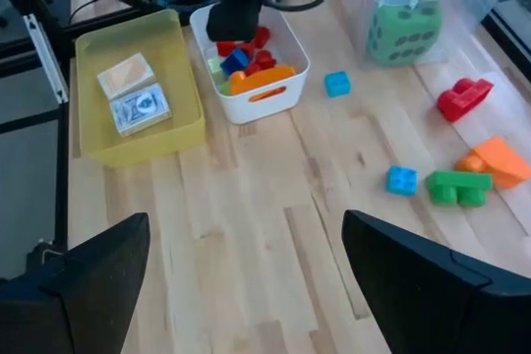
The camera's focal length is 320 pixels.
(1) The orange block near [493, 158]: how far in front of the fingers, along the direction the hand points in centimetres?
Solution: 28.6 centimeters
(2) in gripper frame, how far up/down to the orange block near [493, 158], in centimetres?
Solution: down by 6.7 centimeters
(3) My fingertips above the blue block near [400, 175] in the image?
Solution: no
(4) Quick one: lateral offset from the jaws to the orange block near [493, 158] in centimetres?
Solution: right by 33.0 centimeters
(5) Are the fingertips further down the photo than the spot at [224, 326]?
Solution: no
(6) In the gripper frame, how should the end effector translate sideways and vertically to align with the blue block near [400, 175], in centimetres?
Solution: right by 22.2 centimeters, down by 9.3 centimeters
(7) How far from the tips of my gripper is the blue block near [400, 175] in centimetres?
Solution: 38.2 centimeters
